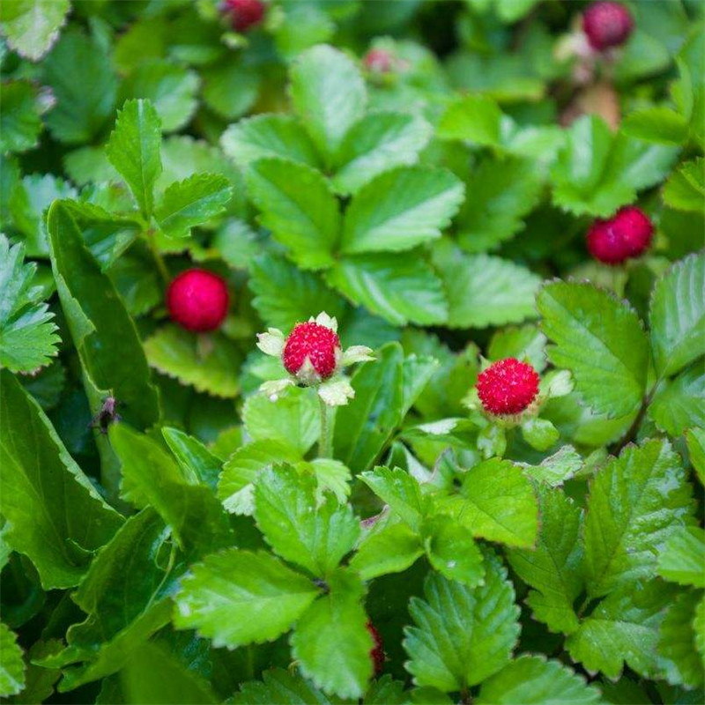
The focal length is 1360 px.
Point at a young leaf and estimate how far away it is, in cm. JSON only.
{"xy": [242, 597], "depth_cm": 19.7}
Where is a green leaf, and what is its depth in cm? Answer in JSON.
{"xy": [99, 324], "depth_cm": 23.6}
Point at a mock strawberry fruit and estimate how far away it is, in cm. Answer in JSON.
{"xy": [620, 235], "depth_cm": 26.5}
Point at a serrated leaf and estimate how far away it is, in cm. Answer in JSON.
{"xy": [634, 514], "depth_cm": 21.1}
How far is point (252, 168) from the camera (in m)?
0.258
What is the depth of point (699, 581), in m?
0.195
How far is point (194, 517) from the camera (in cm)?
20.8
